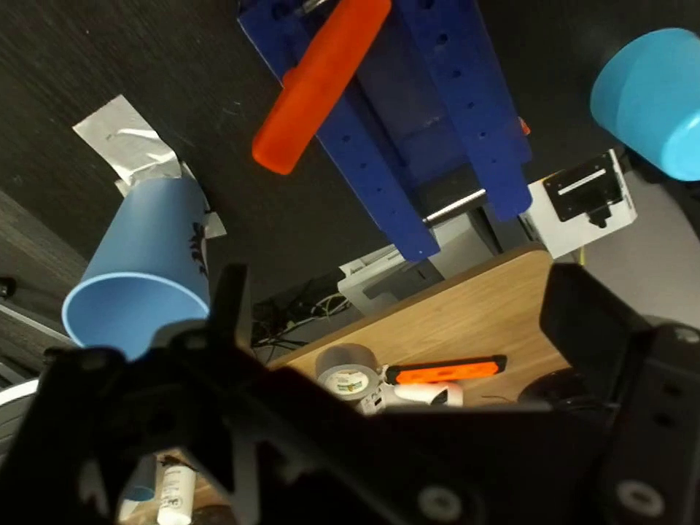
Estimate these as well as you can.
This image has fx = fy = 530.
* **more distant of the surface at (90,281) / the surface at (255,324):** The surface at (255,324).
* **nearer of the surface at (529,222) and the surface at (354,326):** The surface at (354,326).
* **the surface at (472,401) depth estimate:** 1.107 meters.
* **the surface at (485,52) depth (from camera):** 0.278 meters.
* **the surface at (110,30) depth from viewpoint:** 0.333 meters.
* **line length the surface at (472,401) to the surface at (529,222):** 0.418 meters.
